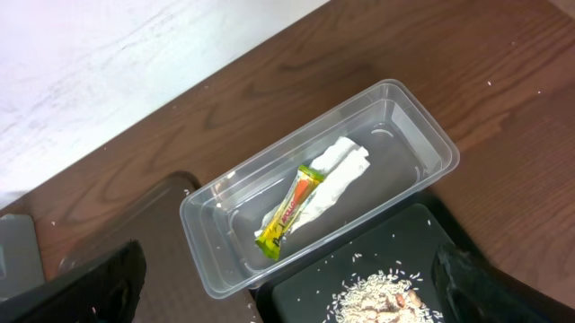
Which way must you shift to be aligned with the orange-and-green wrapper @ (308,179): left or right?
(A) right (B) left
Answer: (A) right
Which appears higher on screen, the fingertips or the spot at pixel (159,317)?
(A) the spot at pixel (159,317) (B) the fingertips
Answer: (B) the fingertips
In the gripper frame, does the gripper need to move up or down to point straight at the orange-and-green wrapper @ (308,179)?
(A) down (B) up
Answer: (A) down
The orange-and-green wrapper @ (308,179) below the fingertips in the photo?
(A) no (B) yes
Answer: (A) no
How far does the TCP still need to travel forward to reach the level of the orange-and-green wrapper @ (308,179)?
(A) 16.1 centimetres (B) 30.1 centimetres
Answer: (B) 30.1 centimetres
